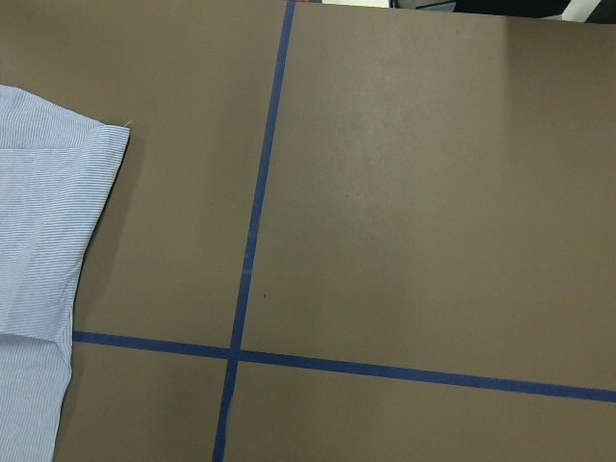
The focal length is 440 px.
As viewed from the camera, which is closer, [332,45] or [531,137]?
[531,137]

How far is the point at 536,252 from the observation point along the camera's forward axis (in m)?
0.43

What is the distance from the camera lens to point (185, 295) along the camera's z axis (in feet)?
1.41

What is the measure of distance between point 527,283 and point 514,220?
6.2cm

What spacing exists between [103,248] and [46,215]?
0.07 meters

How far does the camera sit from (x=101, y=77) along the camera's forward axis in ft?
1.64

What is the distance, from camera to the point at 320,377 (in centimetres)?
40.6

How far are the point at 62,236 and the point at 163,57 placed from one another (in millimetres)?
227

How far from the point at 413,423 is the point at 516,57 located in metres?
0.40

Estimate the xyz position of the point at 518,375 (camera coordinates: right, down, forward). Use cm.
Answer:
(18.9, 13.2, 40.2)

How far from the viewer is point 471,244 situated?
1.429ft

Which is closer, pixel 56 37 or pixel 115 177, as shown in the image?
pixel 115 177

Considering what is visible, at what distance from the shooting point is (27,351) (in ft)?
1.36

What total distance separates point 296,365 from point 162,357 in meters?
0.13

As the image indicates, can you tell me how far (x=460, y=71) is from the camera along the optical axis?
48.8cm

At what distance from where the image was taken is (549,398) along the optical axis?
396mm

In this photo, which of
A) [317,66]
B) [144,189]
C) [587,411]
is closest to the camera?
[587,411]

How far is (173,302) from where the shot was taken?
0.43 meters

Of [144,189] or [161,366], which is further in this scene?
[144,189]

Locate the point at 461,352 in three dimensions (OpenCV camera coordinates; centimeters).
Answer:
(14.0, 11.3, 40.8)

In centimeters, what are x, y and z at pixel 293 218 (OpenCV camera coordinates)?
(-1.6, -1.1, 44.7)

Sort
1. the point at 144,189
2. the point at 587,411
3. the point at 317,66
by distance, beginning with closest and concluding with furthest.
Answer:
1. the point at 587,411
2. the point at 144,189
3. the point at 317,66

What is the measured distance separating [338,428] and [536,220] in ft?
0.91
